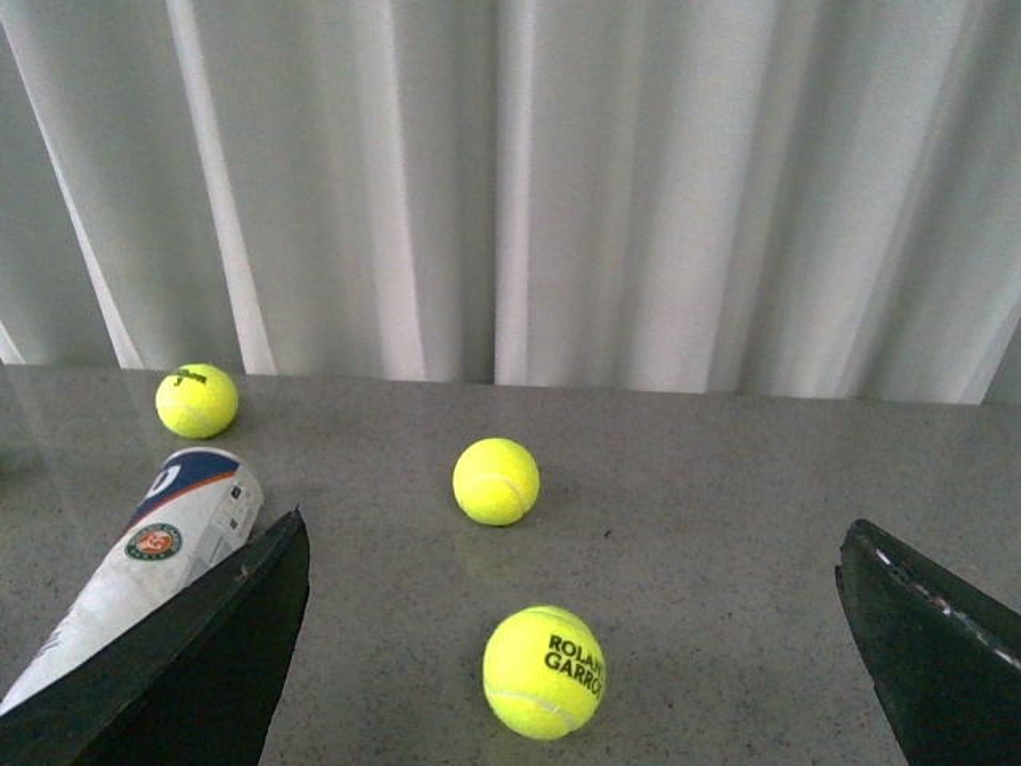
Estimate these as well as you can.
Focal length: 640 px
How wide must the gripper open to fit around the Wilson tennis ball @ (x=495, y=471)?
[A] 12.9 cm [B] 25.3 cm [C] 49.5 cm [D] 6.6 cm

D

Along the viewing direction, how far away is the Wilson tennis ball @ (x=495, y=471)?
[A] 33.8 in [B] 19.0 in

B

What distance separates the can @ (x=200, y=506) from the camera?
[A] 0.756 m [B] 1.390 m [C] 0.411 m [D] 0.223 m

C

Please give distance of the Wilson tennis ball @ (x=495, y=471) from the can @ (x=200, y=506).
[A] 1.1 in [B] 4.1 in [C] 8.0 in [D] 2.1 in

C

